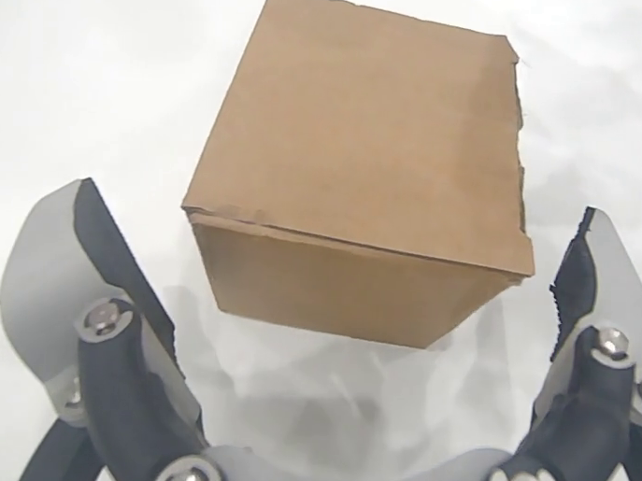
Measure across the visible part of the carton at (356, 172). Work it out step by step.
Actual size ≈ 7.8 cm
Opposite edges: (207, 137), (524, 213)
Apparent size = √((524 − 207)² + (213 − 137)²) = 326 px
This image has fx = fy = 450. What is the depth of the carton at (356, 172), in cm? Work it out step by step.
Distance = focal length × actual size / apparent size = 450 × 7.8 / 326 = 10.8 cm
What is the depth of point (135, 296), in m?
0.084
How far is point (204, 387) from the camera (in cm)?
14.8
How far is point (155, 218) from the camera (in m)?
0.175
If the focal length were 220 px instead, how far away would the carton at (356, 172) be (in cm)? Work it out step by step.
Distance = focal length × actual size / apparent size = 220 × 7.8 / 326 = 5.3 cm
